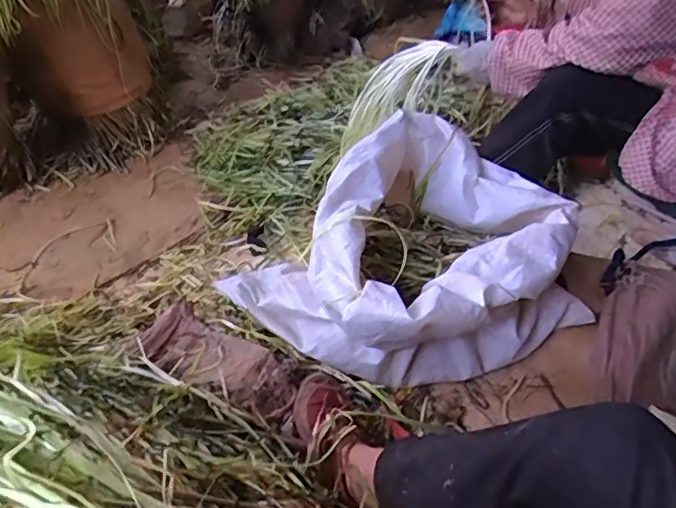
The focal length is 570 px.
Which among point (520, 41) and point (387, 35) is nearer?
point (520, 41)

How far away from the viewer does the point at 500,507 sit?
0.48 m

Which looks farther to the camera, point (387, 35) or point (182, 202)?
point (387, 35)

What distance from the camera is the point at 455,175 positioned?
1.00m

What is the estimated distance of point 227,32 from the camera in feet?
7.04

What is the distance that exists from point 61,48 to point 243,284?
0.81 metres

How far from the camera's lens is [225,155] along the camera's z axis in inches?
56.36

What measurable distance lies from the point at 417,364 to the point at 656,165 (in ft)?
1.66

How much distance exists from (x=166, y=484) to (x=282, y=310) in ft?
1.50

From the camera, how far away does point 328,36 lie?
2099mm

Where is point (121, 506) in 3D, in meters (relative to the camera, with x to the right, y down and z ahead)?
(-0.177, 0.206, 0.464)

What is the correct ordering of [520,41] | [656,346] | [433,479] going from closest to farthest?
[433,479] → [656,346] → [520,41]

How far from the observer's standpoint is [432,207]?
3.433ft

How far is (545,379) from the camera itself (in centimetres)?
89.3

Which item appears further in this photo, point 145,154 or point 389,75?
point 145,154

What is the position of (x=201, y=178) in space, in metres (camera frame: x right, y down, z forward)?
(-0.341, -0.188, 1.416)

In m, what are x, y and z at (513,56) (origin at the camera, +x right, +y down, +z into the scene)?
(0.320, -0.361, 1.035)

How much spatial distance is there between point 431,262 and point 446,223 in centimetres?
14.9

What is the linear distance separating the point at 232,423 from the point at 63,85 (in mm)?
1048

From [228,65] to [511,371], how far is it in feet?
5.50

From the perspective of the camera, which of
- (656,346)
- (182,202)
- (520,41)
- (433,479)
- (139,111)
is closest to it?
(433,479)

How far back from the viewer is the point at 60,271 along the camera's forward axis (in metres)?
1.15

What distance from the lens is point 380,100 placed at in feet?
4.01
